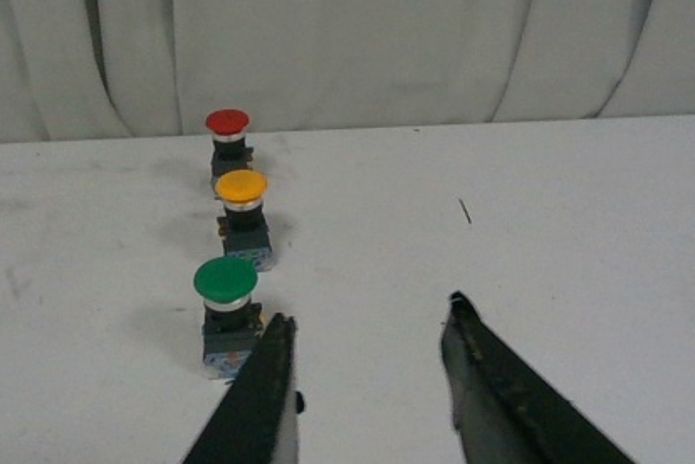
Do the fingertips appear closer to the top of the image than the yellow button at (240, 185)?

no

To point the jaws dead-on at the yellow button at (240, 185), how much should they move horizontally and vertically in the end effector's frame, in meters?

left: 0.044, then down: 0.185

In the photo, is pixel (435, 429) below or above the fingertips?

below

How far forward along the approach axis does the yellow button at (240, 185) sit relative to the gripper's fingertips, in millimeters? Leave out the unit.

346

